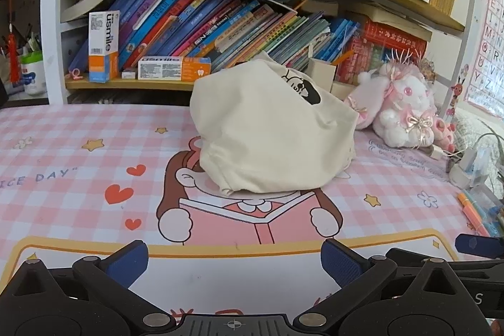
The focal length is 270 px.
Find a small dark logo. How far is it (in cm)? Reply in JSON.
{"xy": [303, 86], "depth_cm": 39.2}
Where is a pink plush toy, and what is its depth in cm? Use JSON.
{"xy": [443, 131], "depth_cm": 47.3}
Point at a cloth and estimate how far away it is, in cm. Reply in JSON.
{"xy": [269, 136], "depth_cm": 31.8}
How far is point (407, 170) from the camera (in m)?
0.413
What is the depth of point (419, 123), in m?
0.447
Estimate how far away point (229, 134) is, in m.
0.312
